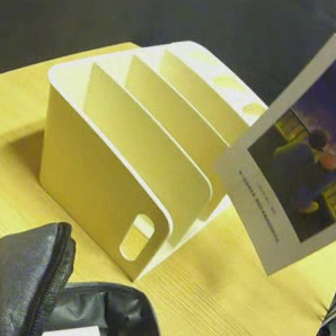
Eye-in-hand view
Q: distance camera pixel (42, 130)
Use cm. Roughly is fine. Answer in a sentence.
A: Pixel (42, 130) has a depth from the camera of 60 cm.
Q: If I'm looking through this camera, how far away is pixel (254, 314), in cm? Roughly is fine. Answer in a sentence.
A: The depth of pixel (254, 314) is 48 cm.
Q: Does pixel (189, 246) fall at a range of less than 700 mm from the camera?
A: yes
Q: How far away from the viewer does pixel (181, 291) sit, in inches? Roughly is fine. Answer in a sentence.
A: In this image, the depth of pixel (181, 291) is roughly 18 in.
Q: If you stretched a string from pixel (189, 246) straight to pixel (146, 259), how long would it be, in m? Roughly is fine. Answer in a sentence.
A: The 3D distance between pixel (189, 246) and pixel (146, 259) comes to 0.12 m.
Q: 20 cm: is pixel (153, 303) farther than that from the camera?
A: yes
